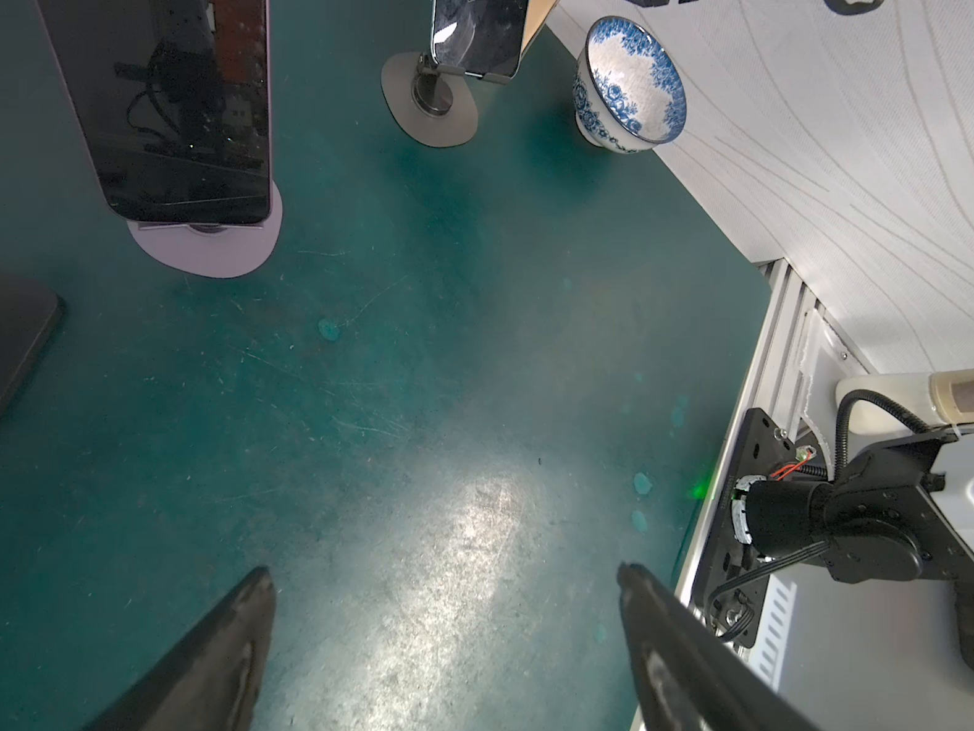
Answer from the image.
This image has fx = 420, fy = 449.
Question: In the unaltered camera image, is the phone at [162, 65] to the right or left of the gripper?
Answer: left

Question: Which word, left or right, makes 'the phone is not to the ___ of the gripper' true from the camera's view?
Answer: right

